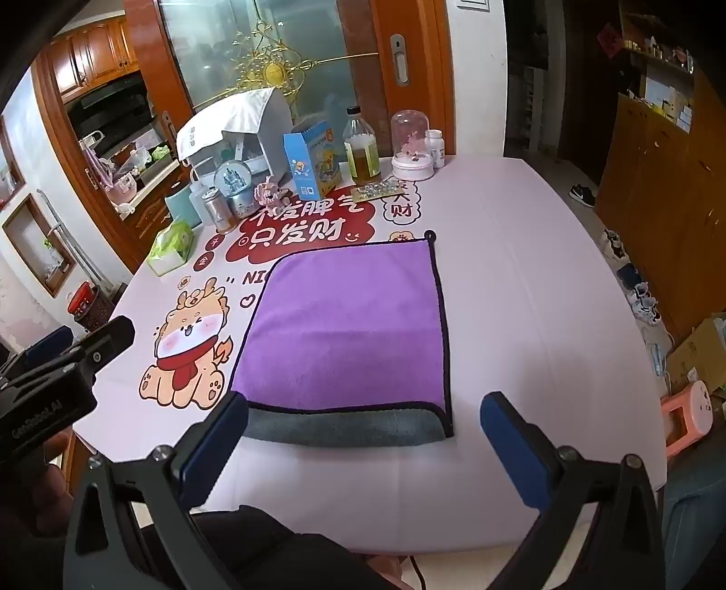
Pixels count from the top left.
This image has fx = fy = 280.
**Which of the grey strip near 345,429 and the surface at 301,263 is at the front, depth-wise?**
Pretty sure it's the grey strip near 345,429.

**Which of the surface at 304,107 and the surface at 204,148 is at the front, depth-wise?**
Pretty sure it's the surface at 204,148.

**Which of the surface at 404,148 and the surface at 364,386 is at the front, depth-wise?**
Pretty sure it's the surface at 364,386.

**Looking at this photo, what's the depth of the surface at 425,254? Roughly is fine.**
Roughly 444 mm.

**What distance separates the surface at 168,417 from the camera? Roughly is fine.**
335 mm.

